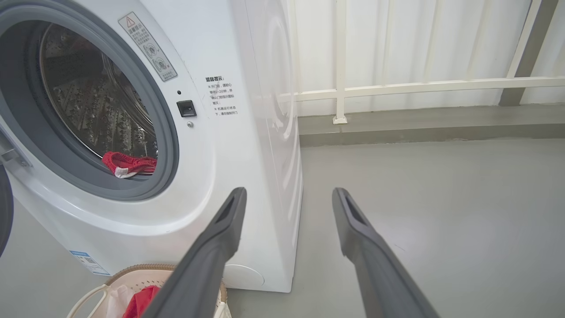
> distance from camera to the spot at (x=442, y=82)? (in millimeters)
1057 millimeters
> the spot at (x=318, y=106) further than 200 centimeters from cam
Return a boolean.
false
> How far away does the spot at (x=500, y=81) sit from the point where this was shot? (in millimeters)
1005 millimeters
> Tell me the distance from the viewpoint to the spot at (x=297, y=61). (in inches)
44 inches
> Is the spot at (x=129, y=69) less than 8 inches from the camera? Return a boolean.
false
